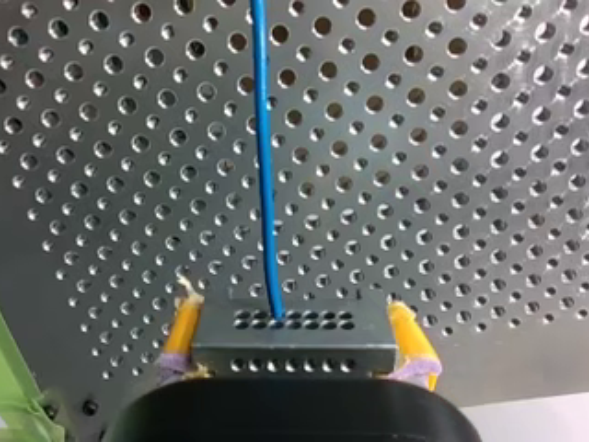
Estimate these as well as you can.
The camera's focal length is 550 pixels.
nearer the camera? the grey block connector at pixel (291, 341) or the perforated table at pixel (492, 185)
The grey block connector.
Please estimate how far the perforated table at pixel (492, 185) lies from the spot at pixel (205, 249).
16.1 centimetres.
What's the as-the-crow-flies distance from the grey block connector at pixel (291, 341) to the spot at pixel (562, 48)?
22.6 centimetres.
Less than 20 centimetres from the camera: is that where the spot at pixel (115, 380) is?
Nope.
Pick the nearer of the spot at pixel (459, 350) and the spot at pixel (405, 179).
The spot at pixel (405, 179).
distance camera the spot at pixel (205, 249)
31.6 centimetres.
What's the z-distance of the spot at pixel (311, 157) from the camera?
28.9 centimetres.
